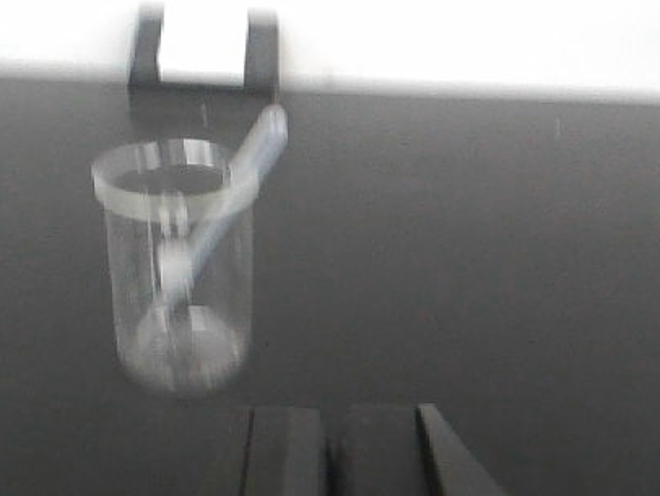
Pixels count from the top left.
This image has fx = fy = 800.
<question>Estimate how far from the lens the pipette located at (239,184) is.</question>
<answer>about 0.36 m</answer>
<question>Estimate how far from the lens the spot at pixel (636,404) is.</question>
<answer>about 0.38 m</answer>
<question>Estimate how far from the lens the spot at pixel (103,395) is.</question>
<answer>about 0.37 m</answer>
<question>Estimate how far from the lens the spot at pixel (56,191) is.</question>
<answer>about 0.59 m</answer>
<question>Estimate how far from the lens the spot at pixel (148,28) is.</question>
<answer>about 0.83 m</answer>
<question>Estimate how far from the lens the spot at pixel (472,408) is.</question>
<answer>about 0.37 m</answer>
